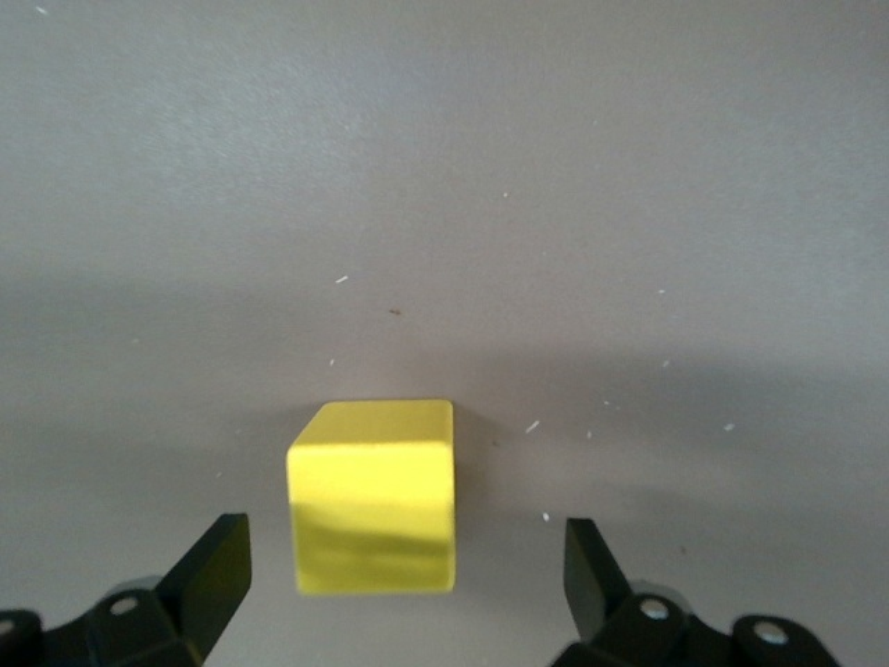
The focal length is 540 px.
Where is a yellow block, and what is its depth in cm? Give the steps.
Pixel: (372, 496)
Opposite edges: (288, 499), (455, 495)
Span in the image = sqrt((455 - 288)^2 + (499 - 495)^2) = 167 px
True span: about 4.9 cm
Distance from the camera = focal length * true span / span in the image = 540 * 4.9 / 167 = 15.8 cm
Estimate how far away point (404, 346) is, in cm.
20.1
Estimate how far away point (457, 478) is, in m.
0.209
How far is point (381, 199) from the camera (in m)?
0.193
